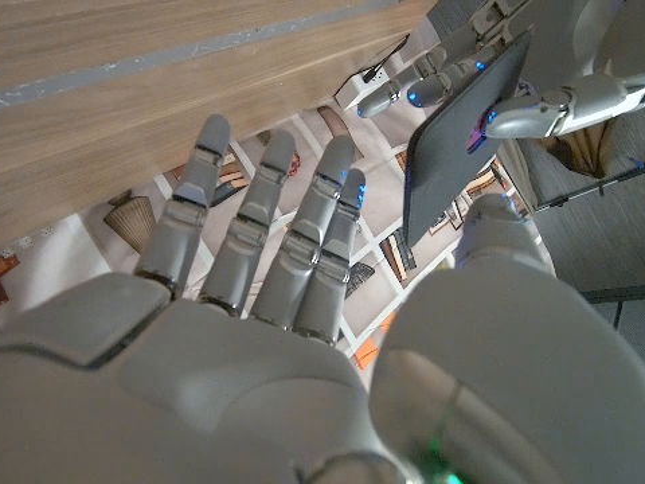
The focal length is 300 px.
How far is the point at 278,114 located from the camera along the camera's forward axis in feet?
2.15

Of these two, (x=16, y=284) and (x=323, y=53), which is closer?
(x=16, y=284)

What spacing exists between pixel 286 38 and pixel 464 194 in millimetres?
731

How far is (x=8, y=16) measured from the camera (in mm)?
173

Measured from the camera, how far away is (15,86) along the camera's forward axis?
0.21 meters

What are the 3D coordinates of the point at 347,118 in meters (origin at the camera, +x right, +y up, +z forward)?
(0.058, 0.291, 0.791)

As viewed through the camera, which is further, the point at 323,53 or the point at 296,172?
the point at 296,172

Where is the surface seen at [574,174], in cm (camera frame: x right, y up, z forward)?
(120.8, 30.2, 162.5)

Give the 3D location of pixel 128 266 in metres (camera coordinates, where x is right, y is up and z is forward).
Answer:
(-0.316, -0.037, 0.450)

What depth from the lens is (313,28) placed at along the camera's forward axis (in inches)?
17.58

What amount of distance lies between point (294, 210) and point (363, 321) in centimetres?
27.4

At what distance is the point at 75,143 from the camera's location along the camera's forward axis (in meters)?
0.30

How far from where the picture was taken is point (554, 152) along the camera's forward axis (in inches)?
63.59

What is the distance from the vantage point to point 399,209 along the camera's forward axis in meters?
0.81

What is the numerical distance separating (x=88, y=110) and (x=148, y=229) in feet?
0.76

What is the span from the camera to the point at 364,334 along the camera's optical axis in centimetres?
66.9

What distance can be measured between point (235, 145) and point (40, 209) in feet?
1.14

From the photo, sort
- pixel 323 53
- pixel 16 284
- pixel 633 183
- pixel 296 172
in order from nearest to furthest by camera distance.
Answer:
pixel 16 284, pixel 323 53, pixel 296 172, pixel 633 183

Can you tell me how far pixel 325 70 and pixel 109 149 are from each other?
1.434 feet

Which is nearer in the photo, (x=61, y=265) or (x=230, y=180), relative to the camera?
(x=61, y=265)

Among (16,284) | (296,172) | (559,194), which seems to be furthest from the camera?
(559,194)

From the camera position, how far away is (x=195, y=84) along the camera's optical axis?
36.2 cm

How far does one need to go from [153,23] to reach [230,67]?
143mm
